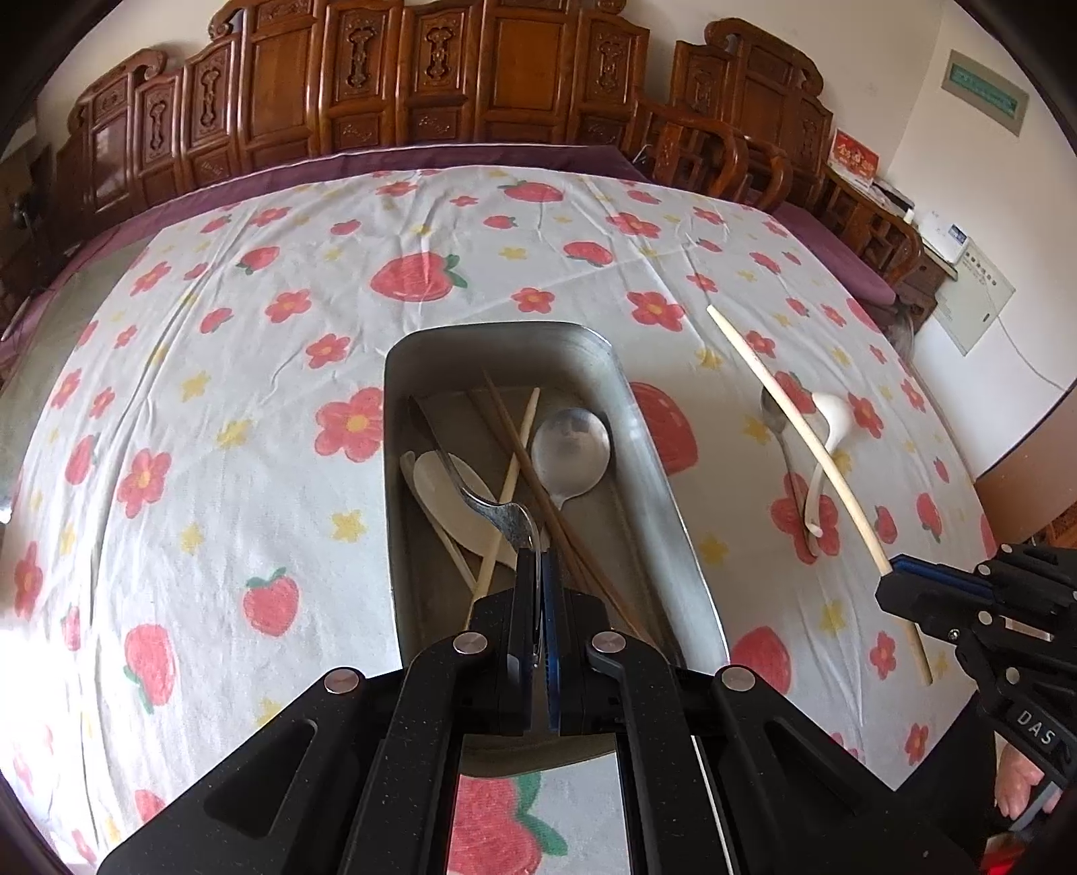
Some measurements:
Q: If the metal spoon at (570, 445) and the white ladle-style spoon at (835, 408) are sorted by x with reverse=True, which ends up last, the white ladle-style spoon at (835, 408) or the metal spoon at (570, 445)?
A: the metal spoon
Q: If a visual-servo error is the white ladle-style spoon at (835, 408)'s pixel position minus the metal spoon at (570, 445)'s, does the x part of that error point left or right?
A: right
